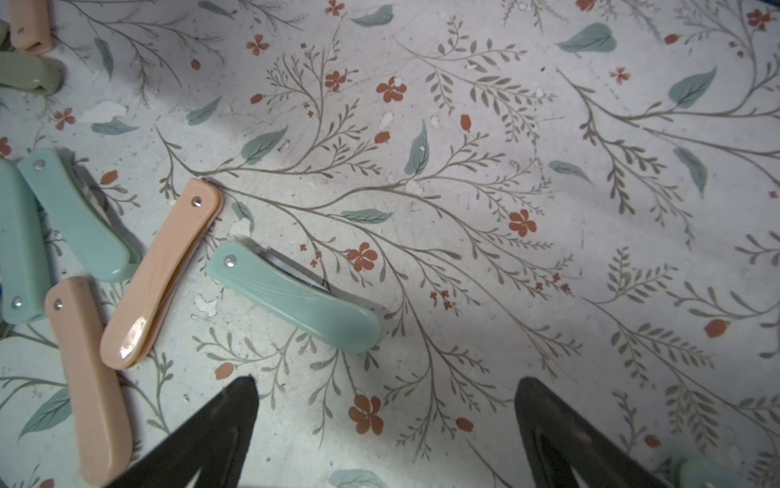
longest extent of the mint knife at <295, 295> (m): 0.099
